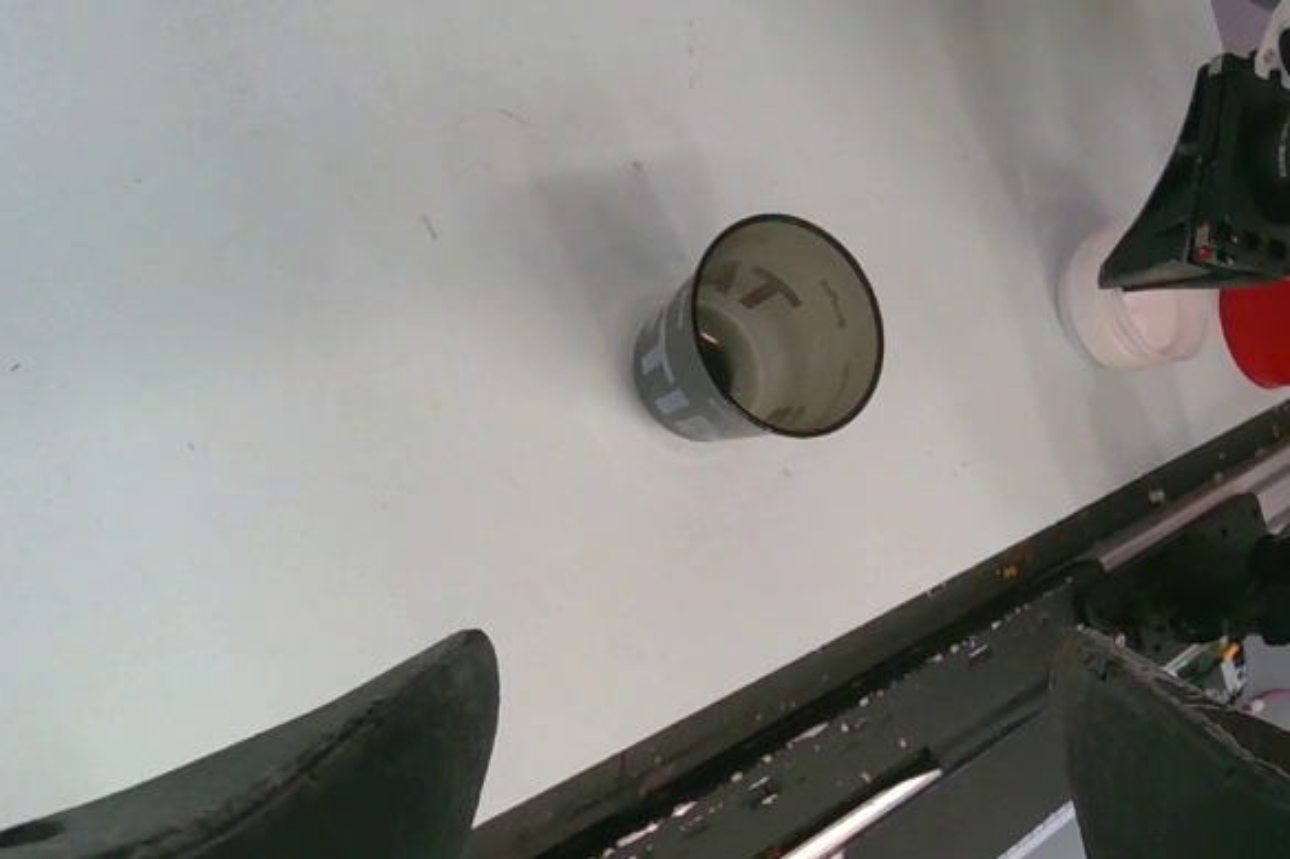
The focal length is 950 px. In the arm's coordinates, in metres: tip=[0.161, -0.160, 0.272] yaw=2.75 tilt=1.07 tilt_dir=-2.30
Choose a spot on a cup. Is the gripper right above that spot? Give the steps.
Cup: pixel (760, 343)
Spot straight below the gripper: (426, 633)
Error right in the image ≈ 0.142 m
Error up in the image ≈ 0.134 m
Image right, in the arm's axes = (cos(yaw), sin(yaw)) = (cos(2.75), sin(2.75)) = (-0.924, 0.382)
Image up, in the arm's axes = (-sin(yaw), cos(yaw)) = (-0.382, -0.924)
Move = error right × image right + error up × image up = 0.142 × (-0.924, 0.382) + 0.134 × (-0.382, -0.924) = (-0.182, -0.070) m
Target = tip + move = (0.161, -0.160) + (-0.182, -0.070) = (-0.021, -0.230) m
Distance to move = √((-0.182)² + (-0.070)²) = 0.195 m
Lined up (within 0.02 m)? 0.195 ≥ 0.02, so no
